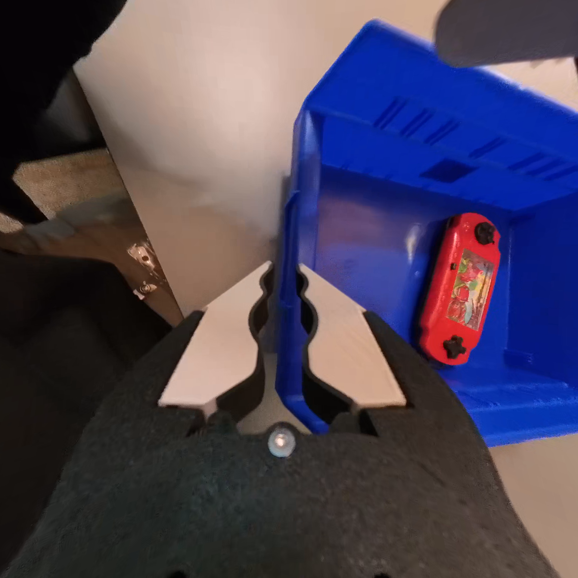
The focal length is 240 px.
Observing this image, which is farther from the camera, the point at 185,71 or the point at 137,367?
the point at 185,71

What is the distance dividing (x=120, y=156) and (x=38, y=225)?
0.18 m

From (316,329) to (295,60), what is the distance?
9.87 inches

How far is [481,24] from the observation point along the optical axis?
7.9cm

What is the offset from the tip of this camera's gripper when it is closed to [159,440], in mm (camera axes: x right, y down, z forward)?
(-30, 49, -97)

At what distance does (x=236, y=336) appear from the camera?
8.4 cm

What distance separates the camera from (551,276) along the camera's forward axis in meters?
0.25

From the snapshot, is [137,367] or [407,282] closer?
[137,367]

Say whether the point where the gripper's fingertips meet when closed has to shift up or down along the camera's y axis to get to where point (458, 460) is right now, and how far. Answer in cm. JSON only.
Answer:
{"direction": "down", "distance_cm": 5.2}

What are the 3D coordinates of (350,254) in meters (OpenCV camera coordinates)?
(0.057, -0.032, 0.226)

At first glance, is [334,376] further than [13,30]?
No

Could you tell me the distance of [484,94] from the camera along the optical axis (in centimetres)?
14.7

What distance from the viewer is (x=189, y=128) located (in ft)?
0.62

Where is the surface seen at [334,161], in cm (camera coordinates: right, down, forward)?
(4.0, -11.3, 21.5)

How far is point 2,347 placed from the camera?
137 mm

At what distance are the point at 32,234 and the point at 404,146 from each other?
0.37m

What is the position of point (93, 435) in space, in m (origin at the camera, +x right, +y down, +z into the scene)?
(-0.046, 0.034, 0.057)

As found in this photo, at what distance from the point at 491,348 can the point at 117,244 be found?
1.377 feet

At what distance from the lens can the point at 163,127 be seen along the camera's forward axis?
7.21 inches

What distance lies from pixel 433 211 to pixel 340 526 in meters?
0.28

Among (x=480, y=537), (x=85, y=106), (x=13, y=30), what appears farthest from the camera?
(x=85, y=106)

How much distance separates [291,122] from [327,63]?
72mm

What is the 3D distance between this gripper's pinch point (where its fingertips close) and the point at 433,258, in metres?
0.18

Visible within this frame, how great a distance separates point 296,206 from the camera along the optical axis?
158mm

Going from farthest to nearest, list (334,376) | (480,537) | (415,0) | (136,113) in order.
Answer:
1. (415,0)
2. (136,113)
3. (334,376)
4. (480,537)

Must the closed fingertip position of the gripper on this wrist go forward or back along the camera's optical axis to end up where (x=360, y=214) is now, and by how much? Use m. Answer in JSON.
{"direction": "forward", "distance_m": 0.077}

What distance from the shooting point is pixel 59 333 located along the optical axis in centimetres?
15.7
